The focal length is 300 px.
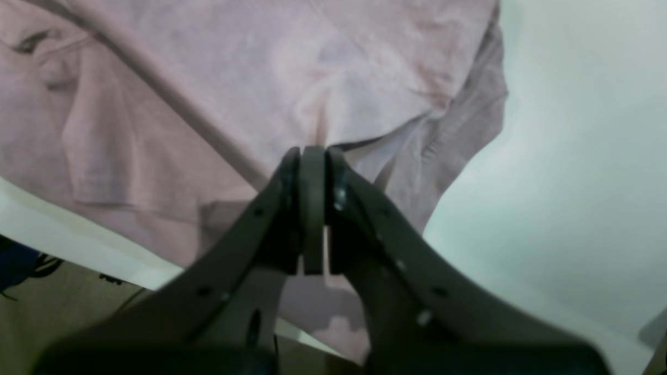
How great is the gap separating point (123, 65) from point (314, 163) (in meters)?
0.143

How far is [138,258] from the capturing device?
0.614ft

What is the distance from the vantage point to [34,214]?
17.5 centimetres

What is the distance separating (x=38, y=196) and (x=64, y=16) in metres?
0.100

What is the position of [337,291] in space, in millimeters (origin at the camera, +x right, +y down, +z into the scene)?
(3, 73, 210)

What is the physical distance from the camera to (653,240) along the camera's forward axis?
250 mm

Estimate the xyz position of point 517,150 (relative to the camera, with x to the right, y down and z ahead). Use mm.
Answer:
(134, -27, 215)

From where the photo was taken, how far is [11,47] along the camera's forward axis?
0.159m

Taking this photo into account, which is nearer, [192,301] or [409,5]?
[192,301]

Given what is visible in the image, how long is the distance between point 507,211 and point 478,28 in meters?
0.130

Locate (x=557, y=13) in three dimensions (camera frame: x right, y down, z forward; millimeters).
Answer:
(156, -121, 202)

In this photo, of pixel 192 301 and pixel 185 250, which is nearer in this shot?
pixel 192 301

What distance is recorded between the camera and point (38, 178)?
171mm

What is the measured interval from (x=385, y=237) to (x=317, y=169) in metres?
0.035

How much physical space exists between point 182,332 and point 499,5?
0.235 m

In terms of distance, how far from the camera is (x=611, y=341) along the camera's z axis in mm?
262

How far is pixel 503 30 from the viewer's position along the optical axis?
0.651 ft

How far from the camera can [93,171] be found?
167mm

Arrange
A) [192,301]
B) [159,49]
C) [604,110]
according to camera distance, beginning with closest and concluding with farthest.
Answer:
1. [192,301]
2. [159,49]
3. [604,110]

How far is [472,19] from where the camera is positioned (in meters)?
0.181

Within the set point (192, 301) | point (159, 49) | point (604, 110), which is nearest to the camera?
point (192, 301)

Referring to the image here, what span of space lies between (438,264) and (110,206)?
0.187 m

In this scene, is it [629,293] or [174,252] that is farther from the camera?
[629,293]
